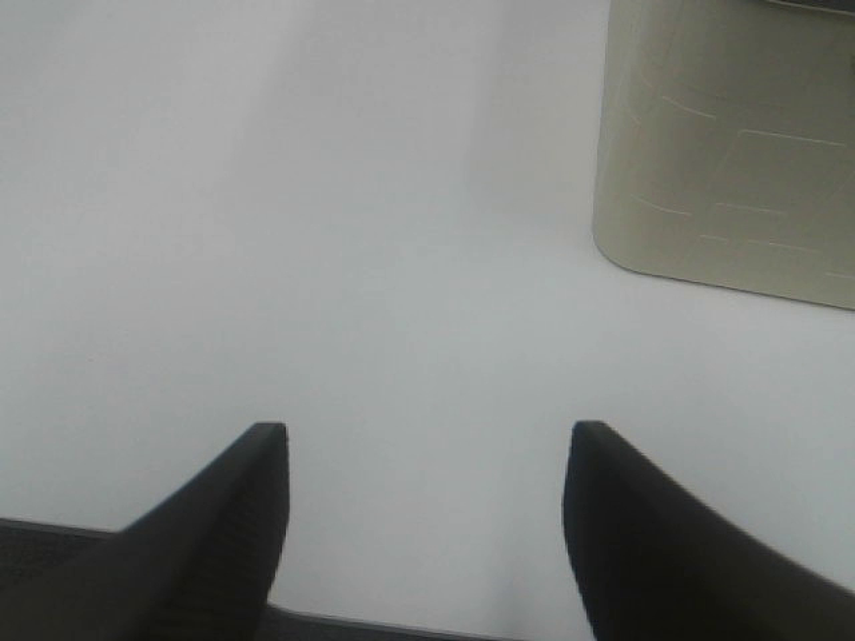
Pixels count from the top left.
From the wrist camera, does the beige bin at 730,146 show up left or right of the gripper? Reply in plain English. In the photo, the beige bin at 730,146 is found to the right of the gripper.
Distance the end effector must still advance to draw level with the beige bin at 730,146? [centimeters] Reply in plain English. Moving straight along its axis, the tool tip reaches the level of the beige bin at 730,146 after 20.9 cm.
Which direction along the image's vertical axis must the gripper shift to point at the beige bin at 730,146? Reply in plain English. To aim directly at the beige bin at 730,146, the end effector must shift, in its own camera frame, up.
